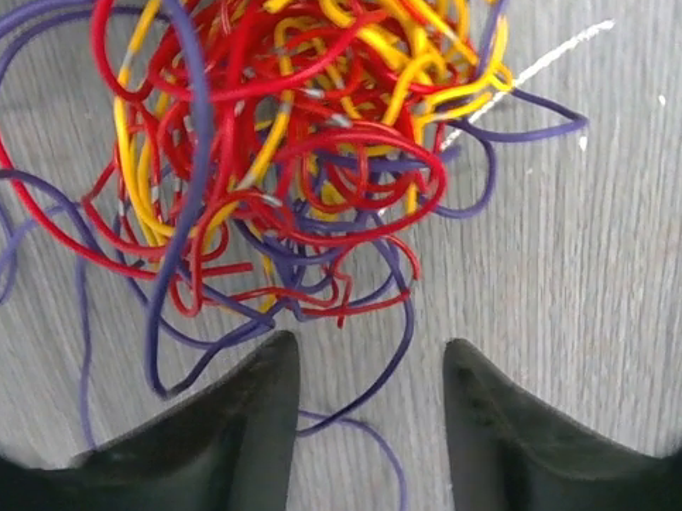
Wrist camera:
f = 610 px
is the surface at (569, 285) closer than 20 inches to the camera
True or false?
true
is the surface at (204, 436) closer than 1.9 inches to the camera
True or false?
false
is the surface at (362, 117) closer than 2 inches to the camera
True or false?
false
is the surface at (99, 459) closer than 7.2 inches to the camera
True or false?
true
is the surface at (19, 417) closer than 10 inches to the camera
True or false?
true
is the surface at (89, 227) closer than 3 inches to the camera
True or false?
false
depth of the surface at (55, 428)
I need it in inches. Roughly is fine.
8
